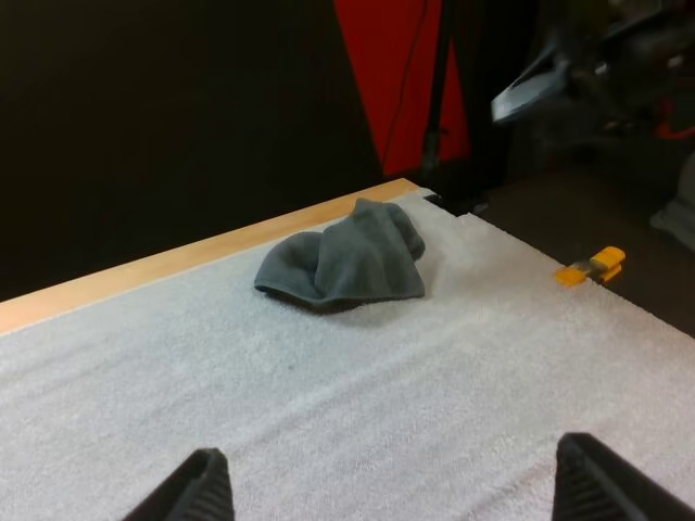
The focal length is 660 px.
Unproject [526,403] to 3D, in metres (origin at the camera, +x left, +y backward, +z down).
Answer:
(-0.145, -0.589, 0.116)

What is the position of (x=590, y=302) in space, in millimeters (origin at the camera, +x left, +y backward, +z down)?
(-254, -743, 34)

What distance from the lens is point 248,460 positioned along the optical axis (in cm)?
51.7

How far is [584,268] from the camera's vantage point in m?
0.805

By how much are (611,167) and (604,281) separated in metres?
0.731

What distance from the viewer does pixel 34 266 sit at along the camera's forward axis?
104.8 cm

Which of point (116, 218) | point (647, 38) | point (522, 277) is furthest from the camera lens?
point (116, 218)

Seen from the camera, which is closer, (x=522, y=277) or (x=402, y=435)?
(x=402, y=435)

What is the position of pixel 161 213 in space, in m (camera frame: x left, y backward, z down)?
(0.345, -1.139, -0.101)

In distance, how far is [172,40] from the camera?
1026mm

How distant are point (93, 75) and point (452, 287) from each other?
0.625 metres

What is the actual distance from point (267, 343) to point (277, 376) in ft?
0.174

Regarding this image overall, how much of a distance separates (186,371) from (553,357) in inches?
13.82

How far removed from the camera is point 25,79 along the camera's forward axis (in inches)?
36.80

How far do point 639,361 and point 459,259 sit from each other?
24.5 centimetres

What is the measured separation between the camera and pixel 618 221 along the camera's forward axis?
1245mm

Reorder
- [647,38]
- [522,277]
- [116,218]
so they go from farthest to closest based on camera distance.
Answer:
[116,218] > [522,277] > [647,38]

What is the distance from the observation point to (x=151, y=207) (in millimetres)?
1123

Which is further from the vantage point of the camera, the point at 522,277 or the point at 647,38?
the point at 522,277

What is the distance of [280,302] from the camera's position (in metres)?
0.716

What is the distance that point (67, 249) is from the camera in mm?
1069

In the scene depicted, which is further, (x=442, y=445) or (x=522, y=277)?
(x=522, y=277)

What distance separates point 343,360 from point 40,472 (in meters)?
0.267
